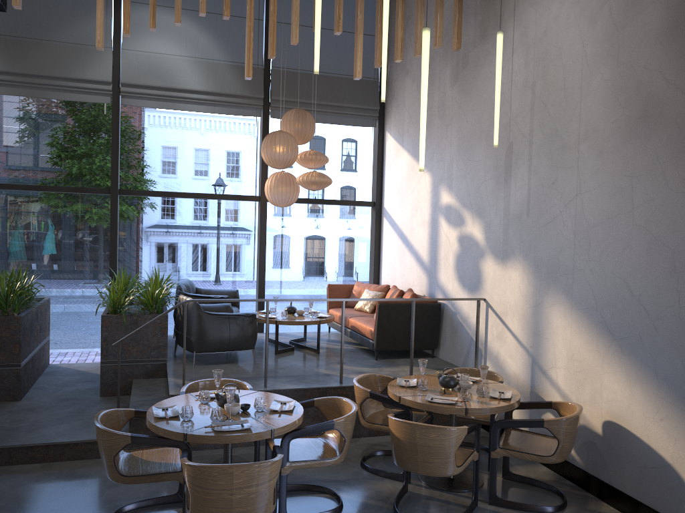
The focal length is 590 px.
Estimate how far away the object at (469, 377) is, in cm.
534.9
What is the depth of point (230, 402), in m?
3.94
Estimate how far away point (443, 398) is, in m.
4.60
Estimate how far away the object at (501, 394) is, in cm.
481.3
